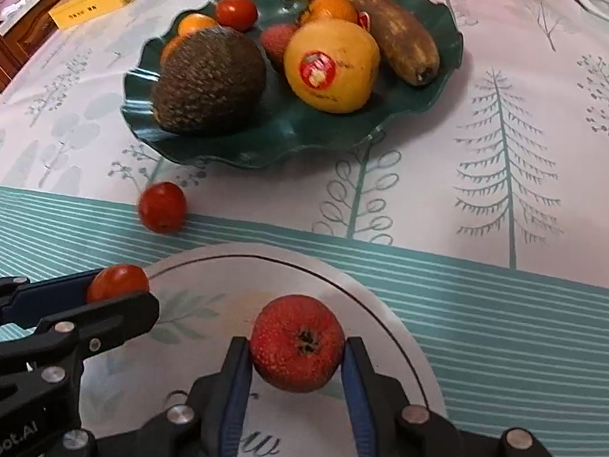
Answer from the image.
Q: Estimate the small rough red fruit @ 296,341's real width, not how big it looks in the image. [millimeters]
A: Close to 31 mm.
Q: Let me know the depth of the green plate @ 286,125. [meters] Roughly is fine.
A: The camera is 0.20 m from the green plate @ 286,125.
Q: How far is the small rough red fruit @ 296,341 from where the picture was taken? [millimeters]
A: Somewhere near 108 mm.
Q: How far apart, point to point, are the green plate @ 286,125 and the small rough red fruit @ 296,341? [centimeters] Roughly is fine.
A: About 14 cm apart.
